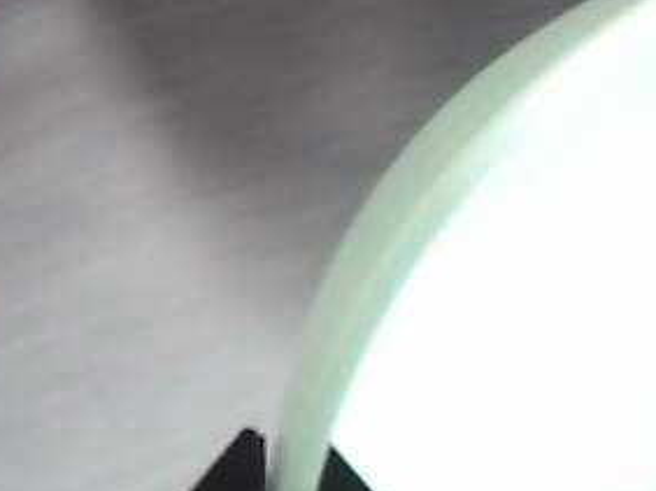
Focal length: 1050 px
What's the depth to the point at (622, 417), in cm? Roughly is fine. Reply in plain English.
The camera sees the point at (622, 417) at a depth of 17 centimeters.
What's the depth to the point at (75, 43), in cm? Roughly is fine. Reply in plain English.
The camera sees the point at (75, 43) at a depth of 20 centimeters.
What's the depth to the point at (440, 212), in cm? Roughly is fine. Reply in plain English.
The camera sees the point at (440, 212) at a depth of 10 centimeters.
What's the depth to the point at (559, 264), in cm? Roughly is fine. Reply in plain English.
The camera sees the point at (559, 264) at a depth of 16 centimeters.
What's the depth to the point at (410, 443), in cm? Roughly is fine. Reply in plain English.
The camera sees the point at (410, 443) at a depth of 15 centimeters.
